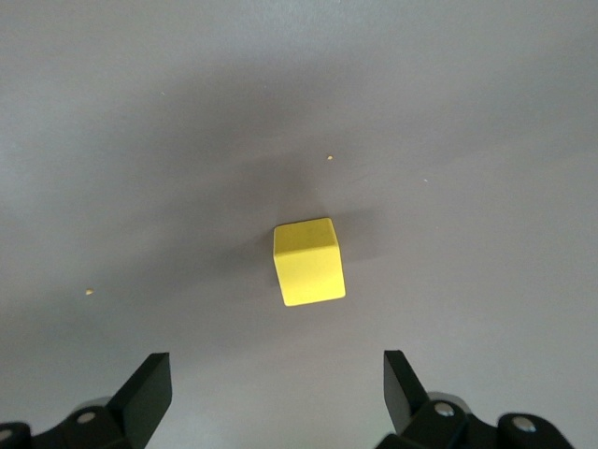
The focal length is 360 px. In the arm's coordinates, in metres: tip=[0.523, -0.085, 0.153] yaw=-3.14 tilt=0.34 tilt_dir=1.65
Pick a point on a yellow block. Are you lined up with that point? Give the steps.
Yellow block: pixel (308, 262)
Where the gripper would land: (281, 214)
Error right in the picture ≈ 0.021 m
Error up in the picture ≈ -0.016 m
Picture right, in the arm's axes = (cos(yaw), sin(yaw)) = (cos(-3.14), sin(-3.14)) = (-1.000, -0.002)
Picture up, in the arm's axes = (-sin(yaw), cos(yaw)) = (0.002, -1.000)
Move = error right · picture right + error up · picture up = 0.021 · (-1.000, -0.002) + (-0.016) · (0.002, -1.000) = (-0.021, 0.016) m
New position = tip + move = (0.523, -0.085) + (-0.021, 0.016) = (0.502, -0.069) m
Distance to move = √((-0.021)² + 0.016²) = 0.026 m
Lined up (within 0.02 m)? 0.026 ≥ 0.02, so no
